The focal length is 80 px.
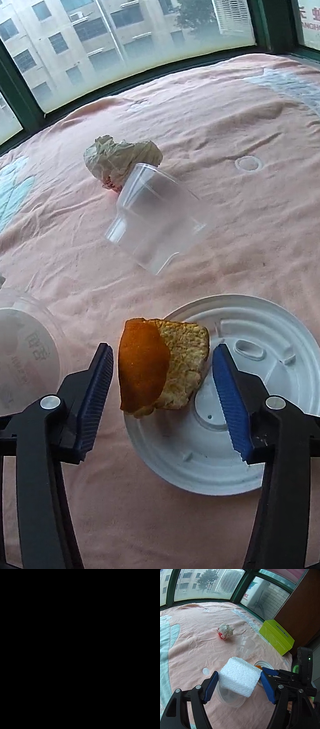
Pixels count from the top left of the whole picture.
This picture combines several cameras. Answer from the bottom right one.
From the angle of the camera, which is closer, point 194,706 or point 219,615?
point 194,706

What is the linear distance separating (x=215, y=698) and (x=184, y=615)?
1.198 feet

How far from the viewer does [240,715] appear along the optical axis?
13.1cm

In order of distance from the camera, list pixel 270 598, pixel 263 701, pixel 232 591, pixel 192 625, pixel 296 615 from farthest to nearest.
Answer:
pixel 270 598, pixel 232 591, pixel 296 615, pixel 192 625, pixel 263 701

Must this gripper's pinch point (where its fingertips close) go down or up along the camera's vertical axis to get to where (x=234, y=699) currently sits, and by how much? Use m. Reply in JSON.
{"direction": "down", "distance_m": 0.079}

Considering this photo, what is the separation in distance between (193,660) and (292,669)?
0.500 metres

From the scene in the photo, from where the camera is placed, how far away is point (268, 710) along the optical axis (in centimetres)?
15.9

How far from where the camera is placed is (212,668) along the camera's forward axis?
18.6cm

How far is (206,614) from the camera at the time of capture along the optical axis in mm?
344

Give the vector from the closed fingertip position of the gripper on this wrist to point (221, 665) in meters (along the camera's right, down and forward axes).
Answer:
(-0.051, 0.004, 0.075)

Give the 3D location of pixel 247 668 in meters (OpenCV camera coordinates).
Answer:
(0.013, 0.033, 0.123)

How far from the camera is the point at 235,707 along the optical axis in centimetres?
14.0

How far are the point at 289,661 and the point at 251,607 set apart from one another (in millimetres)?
897

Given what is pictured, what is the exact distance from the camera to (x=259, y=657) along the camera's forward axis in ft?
0.965

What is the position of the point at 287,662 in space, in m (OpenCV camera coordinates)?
(0.280, 0.075, 0.381)

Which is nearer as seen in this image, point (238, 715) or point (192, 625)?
point (238, 715)

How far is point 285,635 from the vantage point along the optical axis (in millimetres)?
379

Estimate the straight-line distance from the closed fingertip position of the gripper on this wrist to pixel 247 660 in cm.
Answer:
13.0

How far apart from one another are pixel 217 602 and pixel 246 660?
1.854ft

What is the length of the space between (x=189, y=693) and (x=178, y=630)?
255 mm

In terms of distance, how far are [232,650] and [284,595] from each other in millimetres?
1219

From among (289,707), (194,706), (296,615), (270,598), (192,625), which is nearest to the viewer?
(194,706)

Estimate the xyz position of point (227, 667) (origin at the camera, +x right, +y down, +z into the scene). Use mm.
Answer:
(-21, 30, 121)

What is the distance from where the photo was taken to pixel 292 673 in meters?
0.171

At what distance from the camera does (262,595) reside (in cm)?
87.3

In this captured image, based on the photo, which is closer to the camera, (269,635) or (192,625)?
(192,625)

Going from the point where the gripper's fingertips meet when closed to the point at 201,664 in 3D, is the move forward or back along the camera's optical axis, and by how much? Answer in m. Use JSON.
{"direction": "forward", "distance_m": 0.051}
